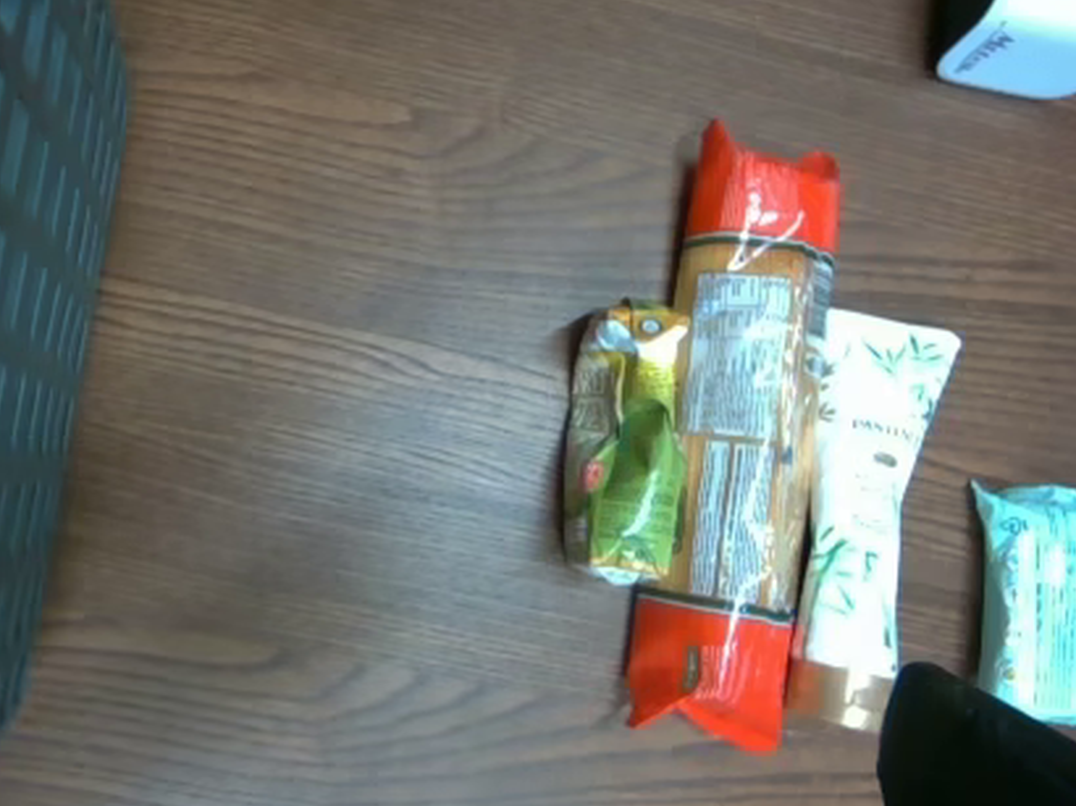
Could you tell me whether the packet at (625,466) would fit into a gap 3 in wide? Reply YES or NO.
YES

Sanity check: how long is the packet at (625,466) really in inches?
About 5.0 in

